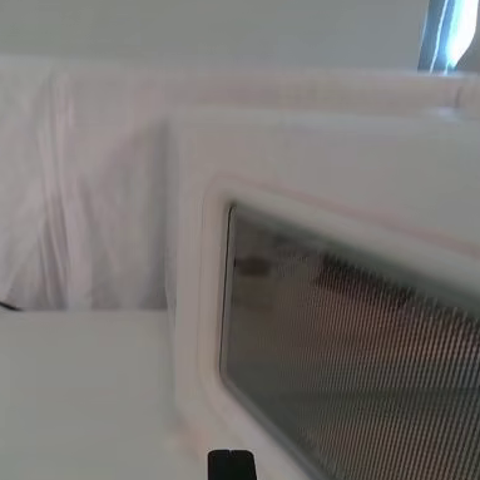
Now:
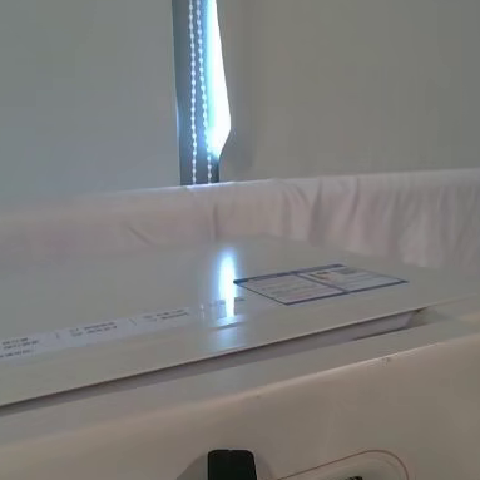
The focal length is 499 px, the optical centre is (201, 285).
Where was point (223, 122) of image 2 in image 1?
[468, 30]
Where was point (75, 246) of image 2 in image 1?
[346, 105]
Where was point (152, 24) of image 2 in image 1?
out of view
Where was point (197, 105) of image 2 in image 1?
[447, 14]
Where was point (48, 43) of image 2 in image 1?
out of view
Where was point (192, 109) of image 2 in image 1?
[441, 17]
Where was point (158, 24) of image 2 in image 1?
out of view
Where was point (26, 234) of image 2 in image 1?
[315, 90]
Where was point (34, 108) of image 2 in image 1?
[309, 6]
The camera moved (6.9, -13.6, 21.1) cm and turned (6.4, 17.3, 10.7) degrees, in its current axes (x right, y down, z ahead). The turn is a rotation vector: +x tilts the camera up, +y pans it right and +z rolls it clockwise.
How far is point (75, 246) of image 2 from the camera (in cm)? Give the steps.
Match in image 1: (346, 105)
Lens distortion: small
Without the rotation = (346, 105) rotated by (-6.4, -17.3, -10.7) degrees = (162, 162)
Disparity in x = 162 - 75 = 87 px
Pixels from centre = 162 - 201 = -39 px
Depth = (focal length * move right - pixels from centre * move ahead) / disparity = (499 * 6.9 - (-39) * 21.1) / 87 = (3443.1 - (-822.9)) / 87 = 4266 / 87 = 49.0 cm
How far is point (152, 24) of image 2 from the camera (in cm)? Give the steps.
Match in image 1: out of view, so can't triangulate
Depth by eye ≈ 72.3 cm
